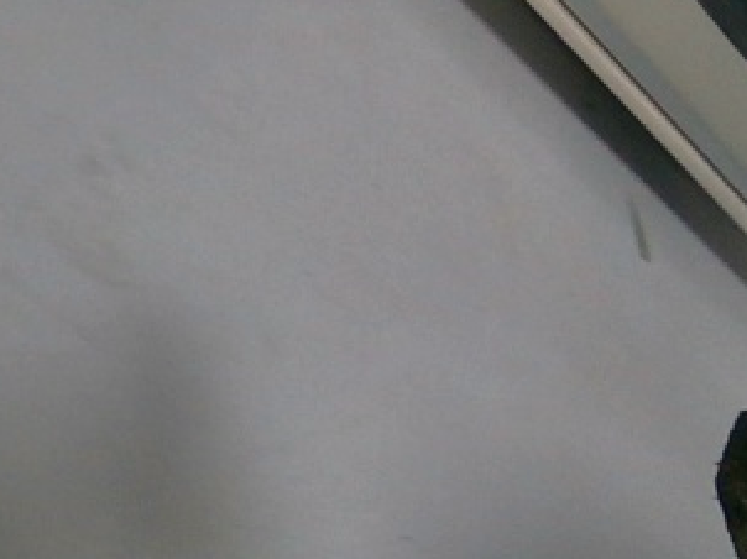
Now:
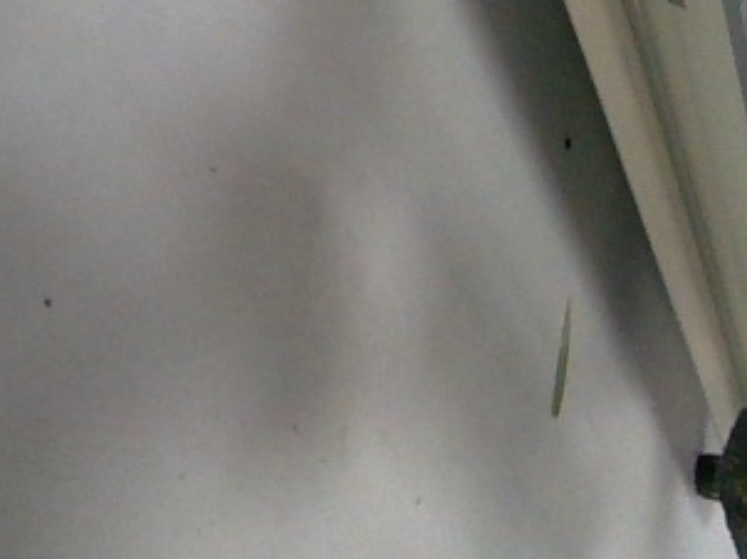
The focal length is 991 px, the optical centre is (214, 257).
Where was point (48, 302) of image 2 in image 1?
[372, 195]
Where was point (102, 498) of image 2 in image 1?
[419, 276]
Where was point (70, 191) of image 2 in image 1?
[364, 152]
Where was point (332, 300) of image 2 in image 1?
[486, 194]
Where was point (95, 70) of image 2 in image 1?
[355, 105]
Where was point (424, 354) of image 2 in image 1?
[546, 223]
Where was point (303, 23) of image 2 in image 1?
[423, 71]
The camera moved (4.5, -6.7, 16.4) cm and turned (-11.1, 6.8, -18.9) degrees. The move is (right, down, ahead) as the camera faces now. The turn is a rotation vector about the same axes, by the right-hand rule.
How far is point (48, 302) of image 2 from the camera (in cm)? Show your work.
Match in image 1: (372, 195)
Lens distortion: small
With the camera's turn undone = (372, 195) rotated by (11.1, -6.8, 18.9) degrees = (301, 40)
Disparity in y = 40 - 302 = -262 px
Pixels from centre = 40 - 257 = -217 px
Depth = (focal length * move down - pixels from centre * move ahead) / disparity = (991 * (-6.7) - (-217) * 16.4) / (-262) = (-6639.7 - (-3558.8)) / (-262) = -3080.9 / (-262) = 11.8 cm
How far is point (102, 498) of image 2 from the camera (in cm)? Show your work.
Match in image 1: (419, 276)
Lens distortion: small
With the camera's turn undone = (419, 276) rotated by (11.1, -6.8, 18.9) degrees = (316, 133)
Disparity in y = 133 - 498 = -365 px
Pixels from centre = 133 - 257 = -124 px
Depth = (focal length * move down - pixels from centre * move ahead) / disparity = (991 * (-6.7) - (-124) * 16.4) / (-365) = (-6639.7 - (-2033.6)) / (-365) = -4606.1 / (-365) = 12.6 cm
